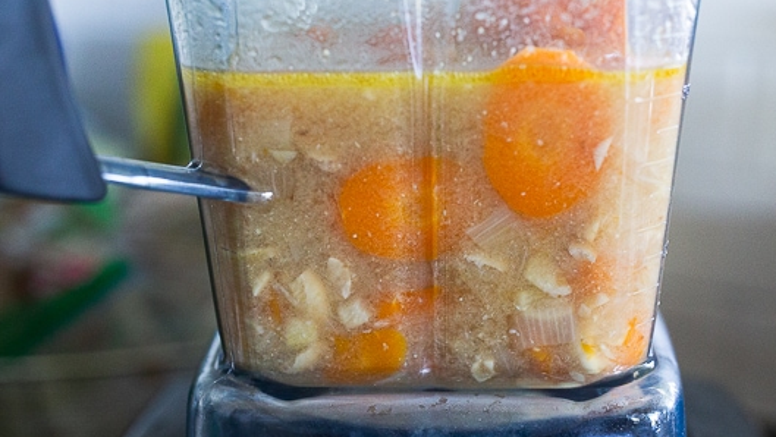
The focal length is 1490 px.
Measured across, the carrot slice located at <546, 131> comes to 1.1 in.
